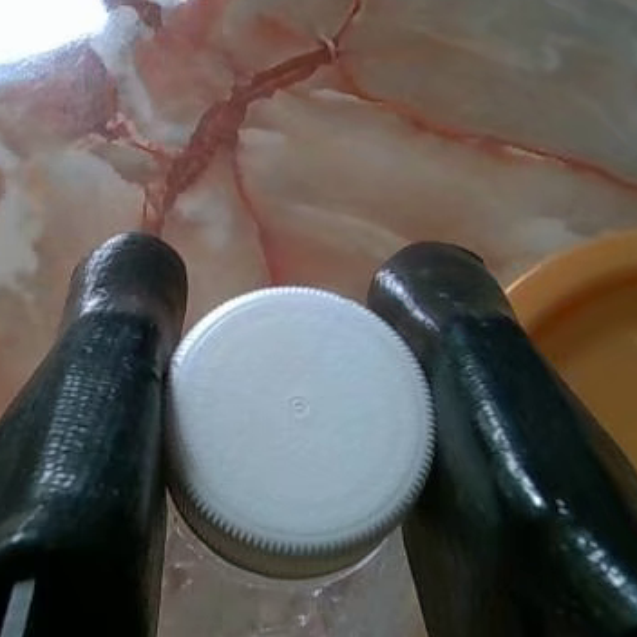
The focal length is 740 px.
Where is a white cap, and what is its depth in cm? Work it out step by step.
Location: (299, 427)
Edge pixels: (300, 288), (300, 579)
Apparent span = 579 - 288 = 291 px
Physical span ~ 3.1 cm
Distance from the camera = focal length * physical span / apparent span = 740 * 3.1 / 291 = 7.9 cm
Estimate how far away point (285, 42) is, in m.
0.273
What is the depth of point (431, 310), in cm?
8.6
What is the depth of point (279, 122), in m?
0.254
